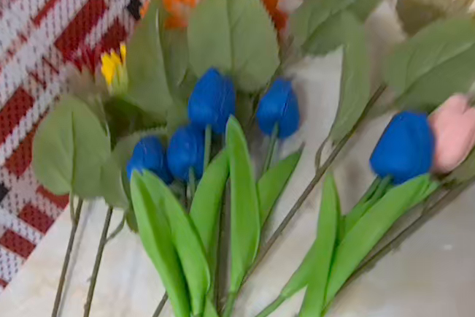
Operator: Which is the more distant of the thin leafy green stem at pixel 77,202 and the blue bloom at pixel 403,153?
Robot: My answer is the thin leafy green stem.
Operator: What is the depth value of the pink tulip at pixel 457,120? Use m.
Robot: Close to 0.298 metres.
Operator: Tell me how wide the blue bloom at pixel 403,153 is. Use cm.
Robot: I'd put it at 3.2 centimetres.
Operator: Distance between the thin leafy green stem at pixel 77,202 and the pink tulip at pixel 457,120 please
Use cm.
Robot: Around 32.4 centimetres, point to point.
